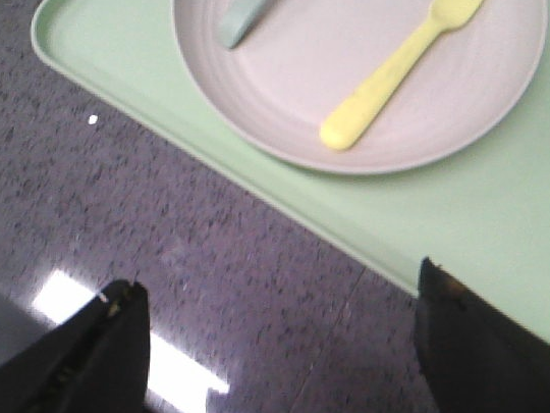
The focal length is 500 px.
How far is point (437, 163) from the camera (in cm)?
30.2
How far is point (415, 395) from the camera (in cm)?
26.2
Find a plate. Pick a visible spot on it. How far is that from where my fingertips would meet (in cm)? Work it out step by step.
Where the fingertips would meet: pixel (281, 312), depth ≈ 11.7 cm
Plate: pixel (331, 26), depth ≈ 33.3 cm
Ahead = object depth - fingertip depth = 33.3 - 11.7 = 21.6 cm
Right of the fingertips ≈ 3.9 cm
Down from the fingertips ≈ -13.0 cm
Total distance = √(ahead² + right² + down²) = √(21.6² + 3.9² + (-13.0)²) = 25.5 cm
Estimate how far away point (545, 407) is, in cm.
6.4
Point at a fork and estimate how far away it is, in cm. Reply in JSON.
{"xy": [458, 2], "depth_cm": 33.3}
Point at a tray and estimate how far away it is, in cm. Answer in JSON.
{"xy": [503, 212], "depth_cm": 29.0}
